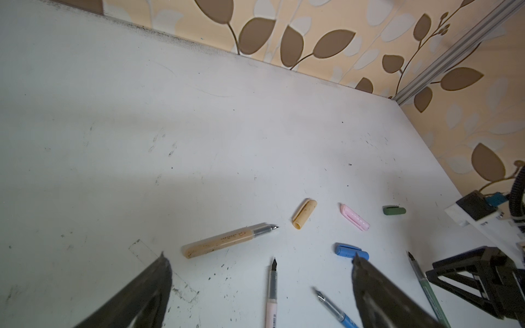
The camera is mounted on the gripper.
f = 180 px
<question>Turned upside down by a half turn, would the image show the green pen seen at x=425, y=285 in its left half?
(A) yes
(B) no</question>
<answer>A</answer>
<question>Viewing this photo on a small screen that starts at the top and scrolls down, which of the green pen seen at x=425, y=285 or the pink cap seen at x=350, y=215 comes into view last?
(A) the pink cap
(B) the green pen</question>
<answer>B</answer>
<question>If this photo were flipped upside down, would the green pen seen at x=425, y=285 appear above the pink cap seen at x=350, y=215?
(A) no
(B) yes</question>
<answer>B</answer>
